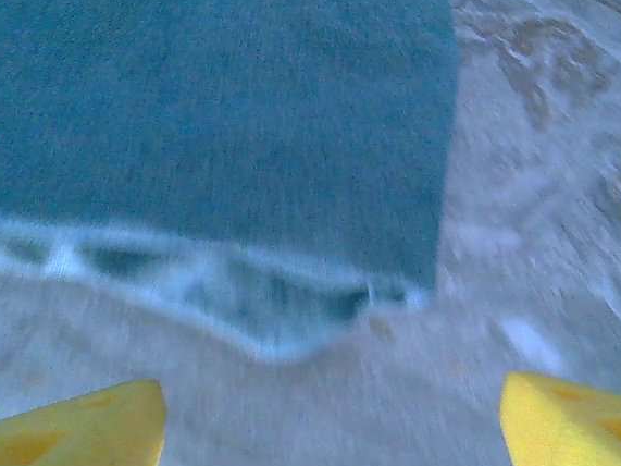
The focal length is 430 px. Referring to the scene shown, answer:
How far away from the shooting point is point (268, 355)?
0.482ft

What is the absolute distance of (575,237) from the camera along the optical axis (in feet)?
0.574

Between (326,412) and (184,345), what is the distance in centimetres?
6.0

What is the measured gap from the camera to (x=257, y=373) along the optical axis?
0.163 m

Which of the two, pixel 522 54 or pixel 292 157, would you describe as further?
pixel 522 54

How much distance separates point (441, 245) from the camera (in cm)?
17.1

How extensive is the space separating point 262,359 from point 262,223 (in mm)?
66

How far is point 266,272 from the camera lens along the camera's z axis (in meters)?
0.133

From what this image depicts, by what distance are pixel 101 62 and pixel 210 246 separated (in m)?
0.067

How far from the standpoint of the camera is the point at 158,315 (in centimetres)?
16.3

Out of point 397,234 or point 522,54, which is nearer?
point 397,234

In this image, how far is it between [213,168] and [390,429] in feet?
0.393

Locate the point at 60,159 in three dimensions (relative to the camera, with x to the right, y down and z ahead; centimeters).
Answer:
(-7.4, -2.2, 12.7)

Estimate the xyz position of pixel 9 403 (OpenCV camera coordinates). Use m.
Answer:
(-0.111, 0.063, 0.157)

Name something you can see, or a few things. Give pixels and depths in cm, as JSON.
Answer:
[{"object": "denim", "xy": [209, 119], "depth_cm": 13.2}]

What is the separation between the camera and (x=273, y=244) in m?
0.122

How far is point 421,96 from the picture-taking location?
14.2 centimetres
